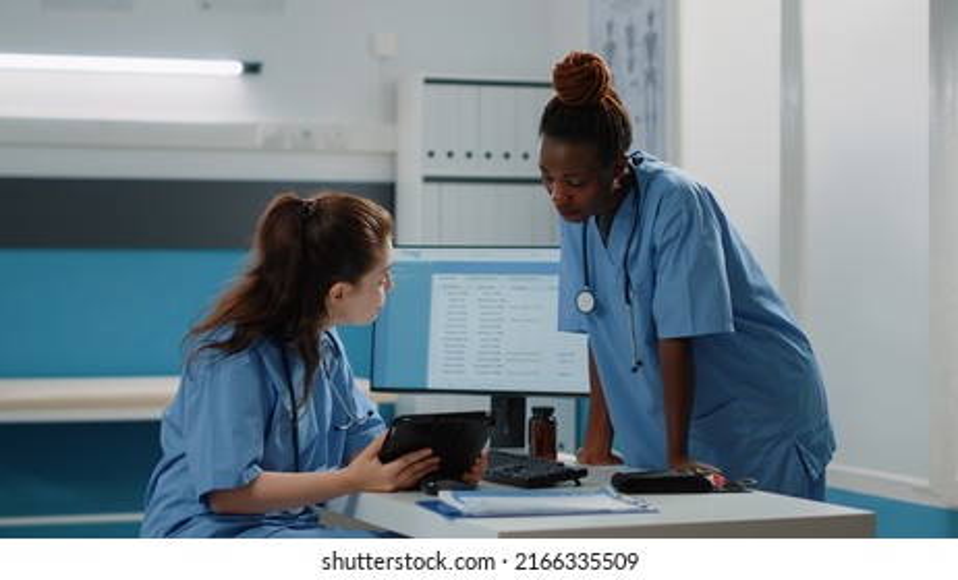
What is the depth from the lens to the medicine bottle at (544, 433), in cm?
260.7
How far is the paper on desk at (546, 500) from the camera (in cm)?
191.0
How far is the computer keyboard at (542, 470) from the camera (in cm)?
224.5
